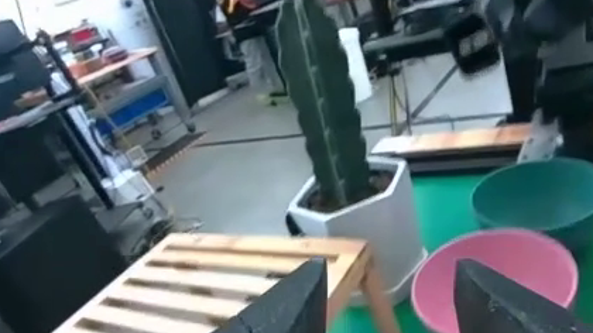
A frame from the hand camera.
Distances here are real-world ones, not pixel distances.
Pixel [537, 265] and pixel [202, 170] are 4.0 m apart.
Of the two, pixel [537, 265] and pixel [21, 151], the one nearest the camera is pixel [537, 265].
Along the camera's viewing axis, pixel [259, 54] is 5.5 m out.
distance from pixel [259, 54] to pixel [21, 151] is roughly 2.9 m
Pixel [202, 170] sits 4.3 m from the camera.
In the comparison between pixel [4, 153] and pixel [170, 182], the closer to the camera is pixel [4, 153].
